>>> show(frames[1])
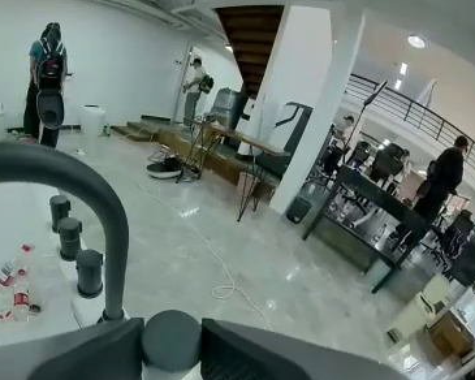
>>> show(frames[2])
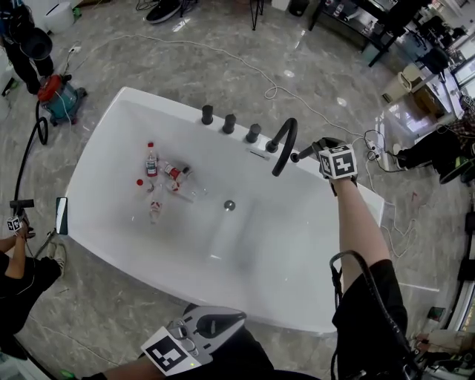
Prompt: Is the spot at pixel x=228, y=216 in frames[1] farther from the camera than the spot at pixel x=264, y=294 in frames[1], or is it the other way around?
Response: the spot at pixel x=228, y=216 in frames[1]

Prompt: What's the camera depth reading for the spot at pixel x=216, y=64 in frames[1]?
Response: 17.8 ft

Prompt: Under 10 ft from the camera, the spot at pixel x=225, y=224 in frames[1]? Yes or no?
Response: yes

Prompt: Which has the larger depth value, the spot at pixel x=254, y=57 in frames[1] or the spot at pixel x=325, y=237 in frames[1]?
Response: the spot at pixel x=254, y=57 in frames[1]

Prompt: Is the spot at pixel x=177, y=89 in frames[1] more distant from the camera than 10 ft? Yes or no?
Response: yes

